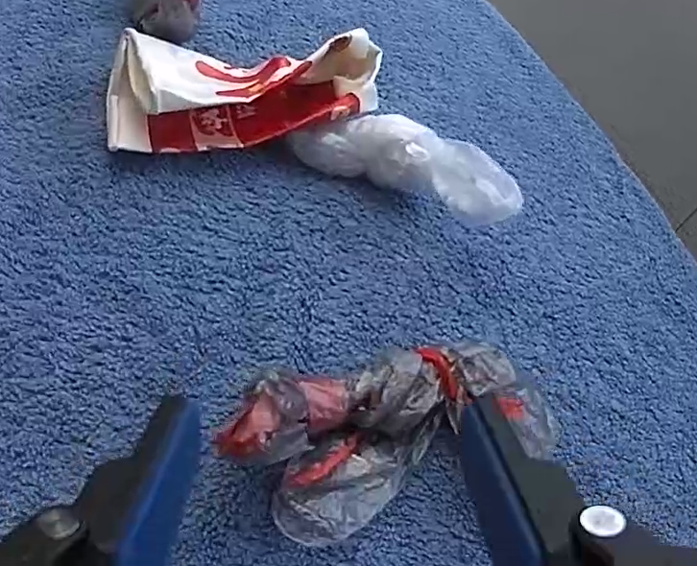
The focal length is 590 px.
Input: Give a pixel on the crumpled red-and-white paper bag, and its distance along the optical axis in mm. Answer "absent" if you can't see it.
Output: x=233, y=92, 244 millimeters
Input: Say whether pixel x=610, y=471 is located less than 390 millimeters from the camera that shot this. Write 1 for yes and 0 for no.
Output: 1
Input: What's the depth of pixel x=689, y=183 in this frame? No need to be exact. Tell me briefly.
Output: About 709 millimeters from the camera.
